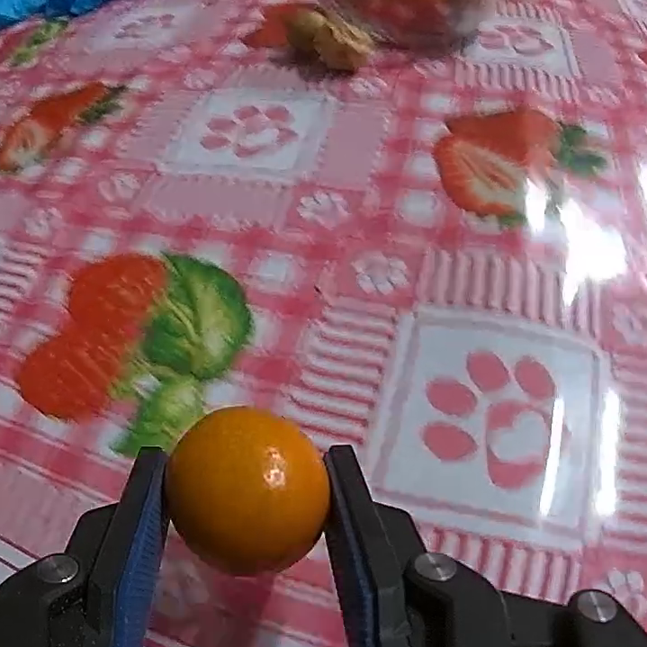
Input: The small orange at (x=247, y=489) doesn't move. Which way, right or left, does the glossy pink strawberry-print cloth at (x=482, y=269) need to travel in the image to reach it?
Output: left
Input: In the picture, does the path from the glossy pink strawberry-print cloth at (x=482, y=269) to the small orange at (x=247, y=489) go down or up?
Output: down
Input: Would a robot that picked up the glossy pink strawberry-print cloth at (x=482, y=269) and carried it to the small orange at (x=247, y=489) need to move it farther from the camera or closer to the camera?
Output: closer
